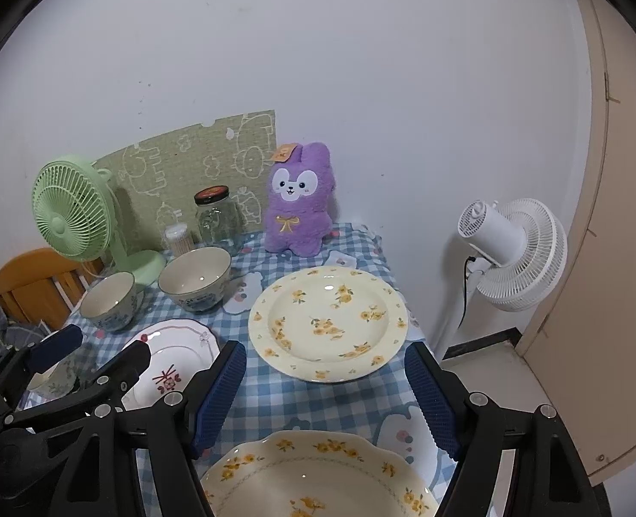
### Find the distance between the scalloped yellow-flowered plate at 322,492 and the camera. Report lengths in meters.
0.17 m

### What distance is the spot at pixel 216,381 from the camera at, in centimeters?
8 cm

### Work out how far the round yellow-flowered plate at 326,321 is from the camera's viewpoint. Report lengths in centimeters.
36 cm

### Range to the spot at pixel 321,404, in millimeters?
257 mm

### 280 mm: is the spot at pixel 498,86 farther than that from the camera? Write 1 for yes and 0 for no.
1

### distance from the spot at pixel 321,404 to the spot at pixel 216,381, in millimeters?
212 mm

